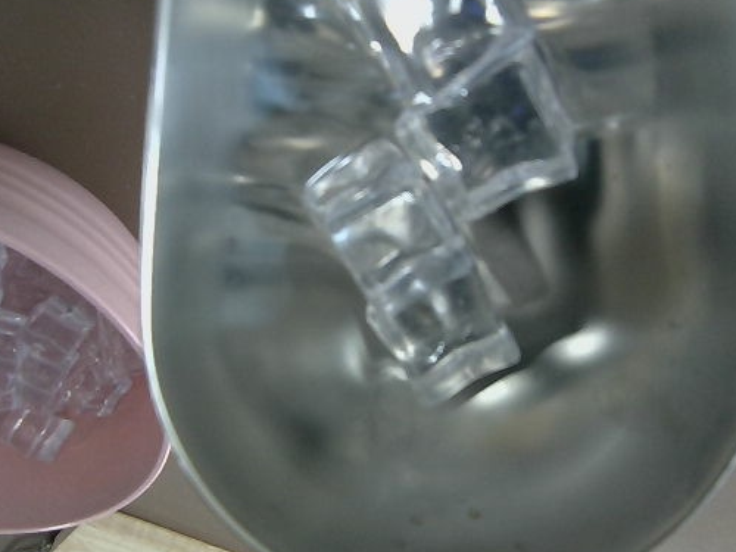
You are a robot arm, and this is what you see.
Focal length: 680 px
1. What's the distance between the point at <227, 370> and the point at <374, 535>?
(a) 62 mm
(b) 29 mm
(a)
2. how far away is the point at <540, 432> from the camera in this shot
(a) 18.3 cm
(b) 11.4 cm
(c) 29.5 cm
(a)
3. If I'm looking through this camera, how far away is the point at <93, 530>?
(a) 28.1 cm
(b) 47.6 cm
(b)
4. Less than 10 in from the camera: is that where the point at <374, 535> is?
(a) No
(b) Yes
(b)
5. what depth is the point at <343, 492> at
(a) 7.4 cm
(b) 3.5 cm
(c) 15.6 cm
(c)
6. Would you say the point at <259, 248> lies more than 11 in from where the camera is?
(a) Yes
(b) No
(b)
